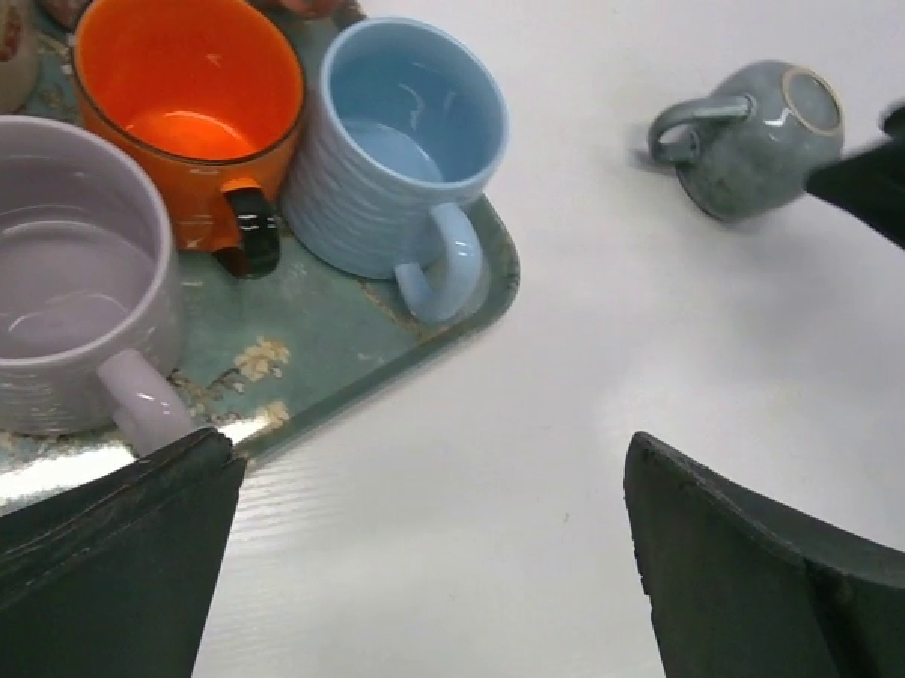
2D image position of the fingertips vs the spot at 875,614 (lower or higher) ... Higher.
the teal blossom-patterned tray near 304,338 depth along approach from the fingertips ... 13.6 centimeters.
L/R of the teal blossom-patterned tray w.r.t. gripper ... Left.
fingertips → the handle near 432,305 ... 17.0 centimeters.
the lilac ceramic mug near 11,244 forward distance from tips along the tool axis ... 13.9 centimeters.
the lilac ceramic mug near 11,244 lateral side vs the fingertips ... Left.
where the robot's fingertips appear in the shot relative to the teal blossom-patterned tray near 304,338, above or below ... Below.
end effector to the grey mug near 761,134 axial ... 29.2 centimeters.
